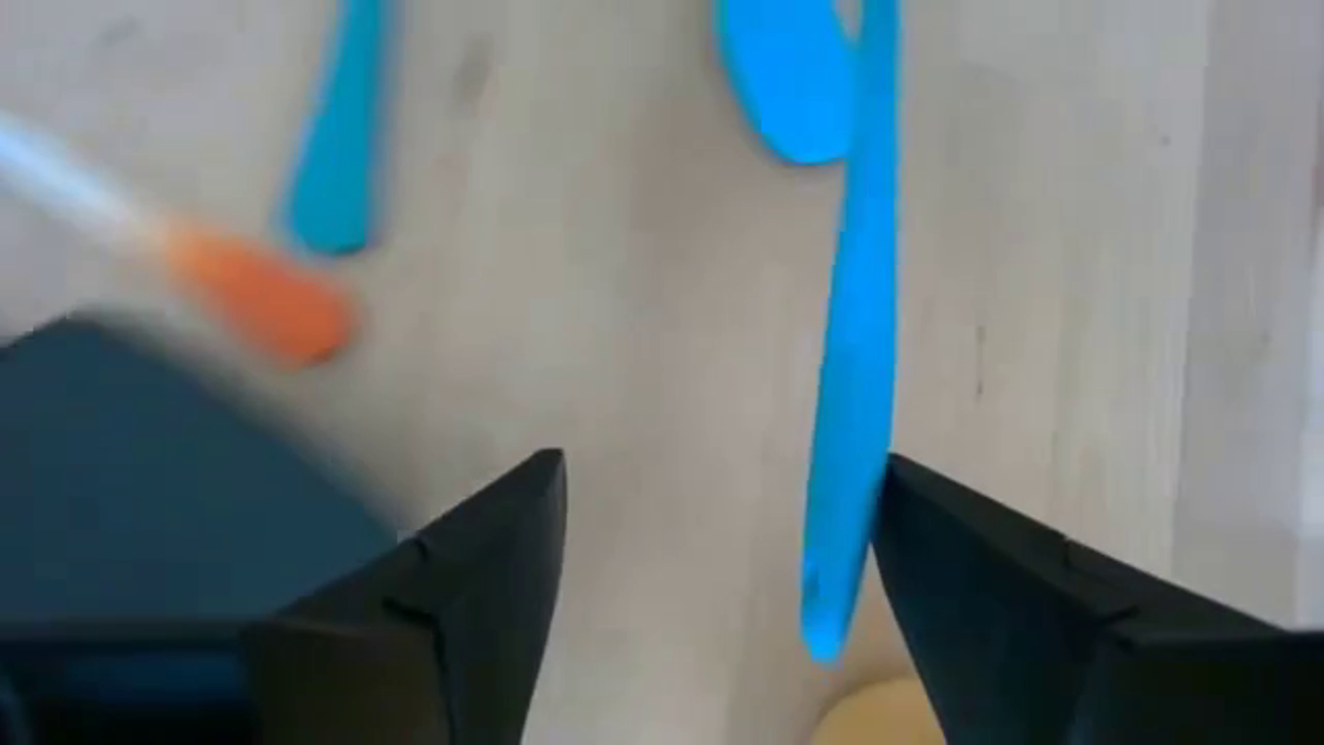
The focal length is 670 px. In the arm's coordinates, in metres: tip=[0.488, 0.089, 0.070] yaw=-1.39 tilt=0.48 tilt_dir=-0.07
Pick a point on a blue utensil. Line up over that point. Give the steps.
Blue utensil: pixel (334, 189)
Spot straight below the gripper: (660, 466)
Error right in the image: about -0.089 m
Error up in the image: about 0.073 m
Image right, in the arm's axes = (cos(yaw), sin(yaw)) = (cos(-1.39), sin(-1.39)) = (0.180, -0.984)
Image up, in the arm's axes = (-sin(yaw), cos(yaw)) = (0.984, 0.180)
Move = error right * image right + error up * image up = -0.089 * (0.180, -0.984) + 0.073 * (0.984, 0.180) = (0.056, 0.101) m
Target = tip + move = (0.488, 0.089) + (0.056, 0.101) = (0.544, 0.190) m
Distance to move = sqrt(0.056^2 + 0.101^2) = 0.115 m
Lined up already (within 0.02 m)? 0.115 >= 0.02, so no
